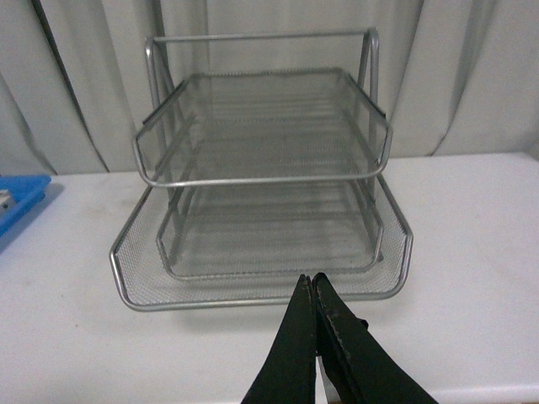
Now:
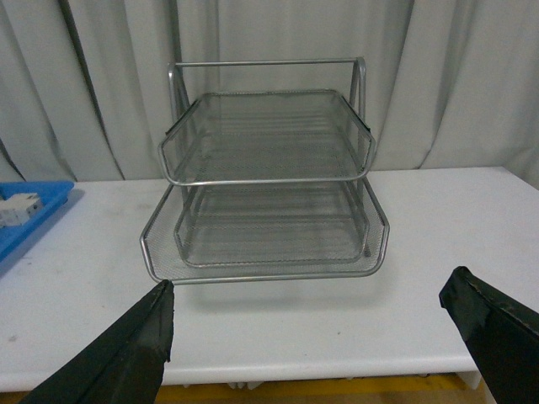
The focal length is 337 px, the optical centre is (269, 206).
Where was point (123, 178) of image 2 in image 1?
[107, 171]
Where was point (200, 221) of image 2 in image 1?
[189, 222]
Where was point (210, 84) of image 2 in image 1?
[199, 63]
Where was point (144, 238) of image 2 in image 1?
[114, 253]
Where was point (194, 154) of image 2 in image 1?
[180, 145]
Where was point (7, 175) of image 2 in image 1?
out of view
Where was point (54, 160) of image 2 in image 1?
[28, 152]
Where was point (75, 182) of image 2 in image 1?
[53, 175]
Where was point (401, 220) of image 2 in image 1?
[415, 215]
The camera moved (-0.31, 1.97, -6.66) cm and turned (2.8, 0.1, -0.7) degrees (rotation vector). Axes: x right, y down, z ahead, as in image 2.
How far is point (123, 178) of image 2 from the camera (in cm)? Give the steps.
In image 1: (107, 171)
Lens distortion: small
Without the rotation = (107, 171) rotated by (-2.8, -0.1, 0.7) degrees = (107, 186)
Shift in x = 107 - 123 = -16 px
Pixels from centre = 107 - 269 = -162 px
Depth = (focal length * move right - pixels from centre * move ahead) / shift = (337 * (-0.31) - (-162) * (-6.66)) / (-16) = (-104.47 - 1078.92) / (-16) = -1183.39 / (-16) = 74.0 cm
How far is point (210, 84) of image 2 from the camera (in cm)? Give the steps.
In image 1: (199, 63)
Lens distortion: small
Without the rotation = (199, 63) rotated by (-2.8, -0.1, 0.7) degrees = (201, 81)
Shift in x = 201 - 210 = -9 px, too small to triangulate
Estimated depth ~ 63.5 cm
